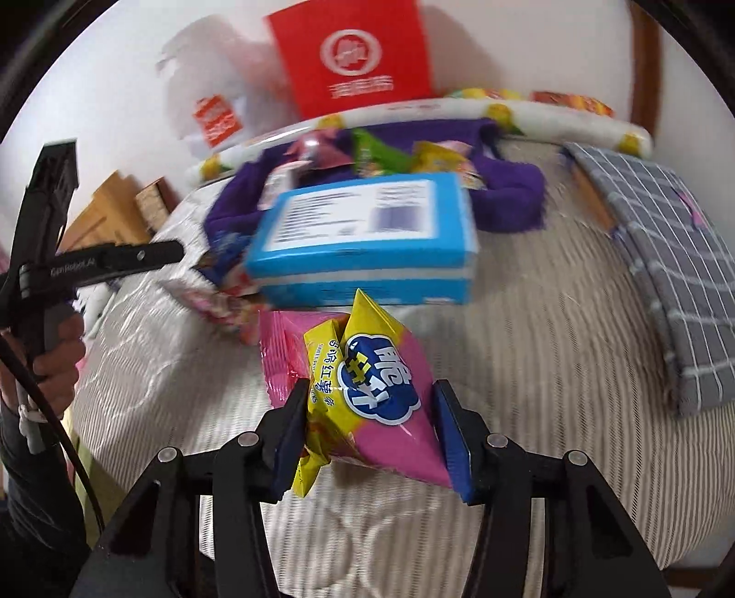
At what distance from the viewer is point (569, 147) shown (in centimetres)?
24.2

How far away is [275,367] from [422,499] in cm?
10.8

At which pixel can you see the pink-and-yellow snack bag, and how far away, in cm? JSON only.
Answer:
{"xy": [367, 391], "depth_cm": 9.7}

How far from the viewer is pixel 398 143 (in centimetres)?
34.6

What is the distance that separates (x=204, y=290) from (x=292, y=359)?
14.4 cm

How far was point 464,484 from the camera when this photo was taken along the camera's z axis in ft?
0.223

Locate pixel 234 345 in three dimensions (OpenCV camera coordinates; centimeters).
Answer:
(-11.6, 2.7, 21.5)

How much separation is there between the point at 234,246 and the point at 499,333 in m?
0.241

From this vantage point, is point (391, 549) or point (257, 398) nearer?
point (391, 549)

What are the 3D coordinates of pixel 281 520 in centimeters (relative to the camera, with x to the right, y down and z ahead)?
(-5.7, 12.8, 13.3)

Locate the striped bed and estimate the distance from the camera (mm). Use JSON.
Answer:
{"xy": [528, 368], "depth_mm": 157}

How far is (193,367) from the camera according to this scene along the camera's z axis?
21.1cm

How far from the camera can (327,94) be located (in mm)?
357

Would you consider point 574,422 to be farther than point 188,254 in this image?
No

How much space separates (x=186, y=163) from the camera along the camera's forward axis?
1.937ft

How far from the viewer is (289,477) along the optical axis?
75mm

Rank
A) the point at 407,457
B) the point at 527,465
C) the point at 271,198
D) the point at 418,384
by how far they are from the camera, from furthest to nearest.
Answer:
the point at 271,198 > the point at 418,384 > the point at 407,457 > the point at 527,465

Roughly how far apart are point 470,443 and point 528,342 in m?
0.120

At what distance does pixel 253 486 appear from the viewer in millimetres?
61
